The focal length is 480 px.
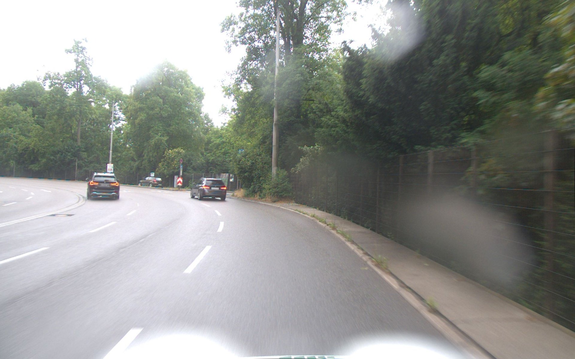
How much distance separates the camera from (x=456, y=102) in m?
10.7

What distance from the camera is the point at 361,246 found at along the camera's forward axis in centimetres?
1038

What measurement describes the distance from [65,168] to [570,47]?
268 feet

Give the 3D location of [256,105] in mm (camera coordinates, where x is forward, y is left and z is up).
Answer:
(38803, 2866, 5421)

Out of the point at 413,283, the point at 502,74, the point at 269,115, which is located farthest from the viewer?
the point at 269,115

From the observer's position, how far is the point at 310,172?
26869 millimetres

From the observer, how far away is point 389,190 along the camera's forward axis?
1394 centimetres

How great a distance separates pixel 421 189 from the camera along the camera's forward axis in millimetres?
9551

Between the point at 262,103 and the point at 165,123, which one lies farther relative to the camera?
the point at 165,123

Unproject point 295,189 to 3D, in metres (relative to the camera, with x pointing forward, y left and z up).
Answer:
(29.53, -0.19, -0.73)

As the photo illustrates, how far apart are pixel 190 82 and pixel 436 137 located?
73.2 meters

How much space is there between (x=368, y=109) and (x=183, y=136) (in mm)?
62193

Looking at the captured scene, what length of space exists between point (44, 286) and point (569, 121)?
701 cm

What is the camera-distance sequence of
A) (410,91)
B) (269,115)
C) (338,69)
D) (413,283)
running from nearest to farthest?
(413,283), (410,91), (338,69), (269,115)

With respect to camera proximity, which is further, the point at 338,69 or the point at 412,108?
the point at 338,69

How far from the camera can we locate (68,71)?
79.0m

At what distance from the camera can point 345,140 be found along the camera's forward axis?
15.1 meters

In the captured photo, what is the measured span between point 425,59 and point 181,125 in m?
62.5

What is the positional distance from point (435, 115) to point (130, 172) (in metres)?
68.2

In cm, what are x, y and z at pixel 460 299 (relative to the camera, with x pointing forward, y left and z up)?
(580, -202, -140)

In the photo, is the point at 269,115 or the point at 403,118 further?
the point at 269,115

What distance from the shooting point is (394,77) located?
943cm

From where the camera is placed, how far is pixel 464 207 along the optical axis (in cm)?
843
